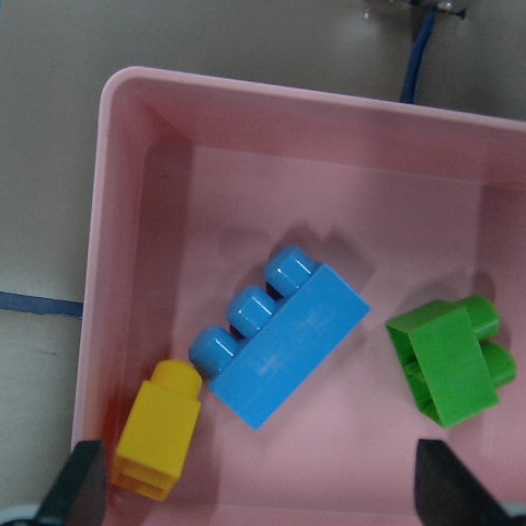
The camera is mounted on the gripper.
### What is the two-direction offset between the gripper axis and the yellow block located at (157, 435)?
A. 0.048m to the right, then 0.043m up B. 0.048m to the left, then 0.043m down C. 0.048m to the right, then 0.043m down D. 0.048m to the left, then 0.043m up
B. 0.048m to the left, then 0.043m down

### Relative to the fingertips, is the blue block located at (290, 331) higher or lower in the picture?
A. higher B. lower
A. higher

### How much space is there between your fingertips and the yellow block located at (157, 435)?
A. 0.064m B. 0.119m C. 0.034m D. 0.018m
B. 0.119m

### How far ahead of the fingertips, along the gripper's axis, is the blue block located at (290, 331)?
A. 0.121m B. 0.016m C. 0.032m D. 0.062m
A. 0.121m

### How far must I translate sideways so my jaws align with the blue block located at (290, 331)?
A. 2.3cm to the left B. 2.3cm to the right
B. 2.3cm to the right

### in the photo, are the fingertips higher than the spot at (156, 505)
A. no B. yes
B. yes

